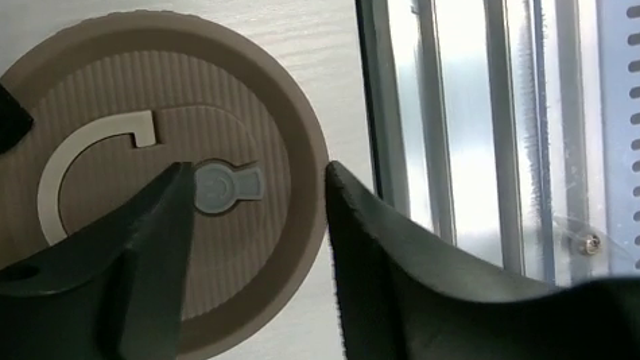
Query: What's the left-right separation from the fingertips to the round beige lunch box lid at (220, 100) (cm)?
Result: 1.1 centimetres left
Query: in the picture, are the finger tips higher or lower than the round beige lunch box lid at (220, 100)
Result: lower
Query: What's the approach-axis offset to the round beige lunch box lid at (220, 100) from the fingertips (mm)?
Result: 27 millimetres
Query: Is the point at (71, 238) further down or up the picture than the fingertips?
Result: down
